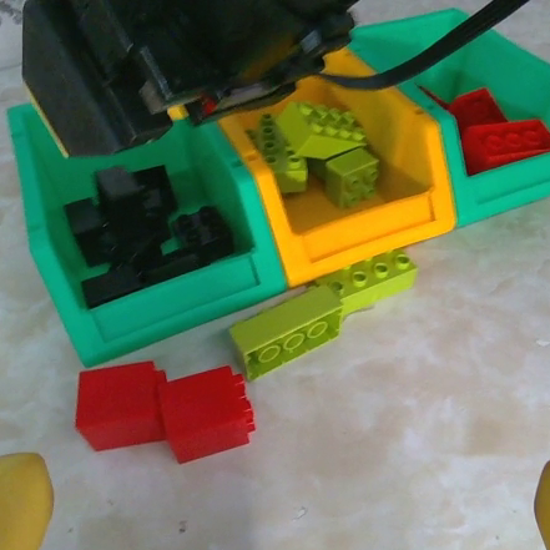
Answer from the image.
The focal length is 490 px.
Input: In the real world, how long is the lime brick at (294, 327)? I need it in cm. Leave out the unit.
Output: 6.2
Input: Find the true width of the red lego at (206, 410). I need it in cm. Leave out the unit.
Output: 4.1
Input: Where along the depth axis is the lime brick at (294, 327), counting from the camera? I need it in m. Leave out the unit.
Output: 0.268
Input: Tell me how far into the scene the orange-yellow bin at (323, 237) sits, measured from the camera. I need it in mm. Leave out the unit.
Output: 289
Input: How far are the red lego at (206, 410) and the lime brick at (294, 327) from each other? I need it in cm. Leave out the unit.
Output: 6.5
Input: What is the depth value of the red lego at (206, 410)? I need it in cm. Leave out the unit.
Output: 23.8
